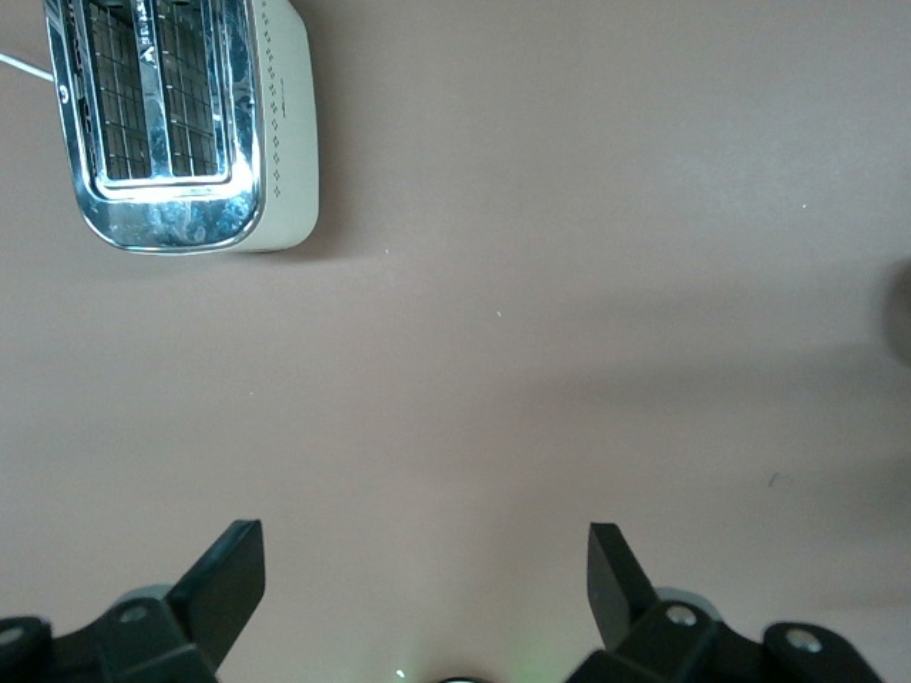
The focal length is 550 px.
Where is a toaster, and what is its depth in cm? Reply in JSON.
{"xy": [188, 107], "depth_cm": 45.5}
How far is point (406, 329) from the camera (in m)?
0.610
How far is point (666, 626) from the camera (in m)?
0.100
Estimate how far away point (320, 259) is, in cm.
60.1
